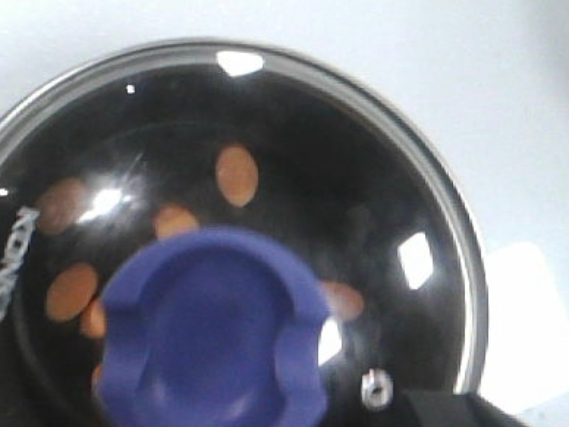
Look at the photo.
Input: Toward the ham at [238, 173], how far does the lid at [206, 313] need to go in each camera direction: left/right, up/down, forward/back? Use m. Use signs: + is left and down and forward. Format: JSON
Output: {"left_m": -0.02, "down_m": -0.05, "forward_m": 0.12}
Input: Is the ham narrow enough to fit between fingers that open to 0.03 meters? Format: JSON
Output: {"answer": true}
